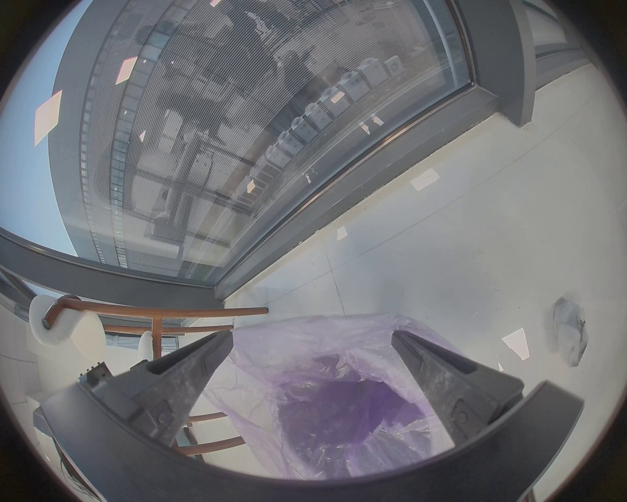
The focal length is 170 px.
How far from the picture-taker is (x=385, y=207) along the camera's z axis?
1.285 feet

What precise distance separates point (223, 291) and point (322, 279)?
0.616 meters

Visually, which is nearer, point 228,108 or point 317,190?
point 228,108

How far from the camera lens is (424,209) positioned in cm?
32.9

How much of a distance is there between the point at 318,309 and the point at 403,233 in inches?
11.81

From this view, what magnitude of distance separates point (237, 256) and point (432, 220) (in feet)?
2.350

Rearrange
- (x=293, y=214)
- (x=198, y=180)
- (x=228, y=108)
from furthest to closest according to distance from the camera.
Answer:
(x=293, y=214) → (x=198, y=180) → (x=228, y=108)

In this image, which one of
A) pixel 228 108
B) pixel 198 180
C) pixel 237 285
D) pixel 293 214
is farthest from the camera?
pixel 237 285

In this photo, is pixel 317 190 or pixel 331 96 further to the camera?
pixel 317 190

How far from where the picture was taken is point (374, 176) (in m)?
0.378

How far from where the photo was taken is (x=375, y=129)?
0.352 m

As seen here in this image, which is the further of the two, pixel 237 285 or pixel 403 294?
pixel 237 285

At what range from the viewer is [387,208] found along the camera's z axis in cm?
38.7

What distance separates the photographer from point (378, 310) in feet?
1.166

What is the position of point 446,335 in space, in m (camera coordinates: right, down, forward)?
(0.261, 0.162, 0.254)

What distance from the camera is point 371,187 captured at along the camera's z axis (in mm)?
404

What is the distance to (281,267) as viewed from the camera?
60.1cm

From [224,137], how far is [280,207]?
278 millimetres

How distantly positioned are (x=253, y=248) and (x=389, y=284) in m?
0.525

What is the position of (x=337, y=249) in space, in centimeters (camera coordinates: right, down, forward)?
(7.0, -0.8, 46.0)

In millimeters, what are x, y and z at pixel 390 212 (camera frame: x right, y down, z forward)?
(190, -97, 380)

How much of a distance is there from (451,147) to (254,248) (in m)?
0.717

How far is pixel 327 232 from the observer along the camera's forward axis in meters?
0.493
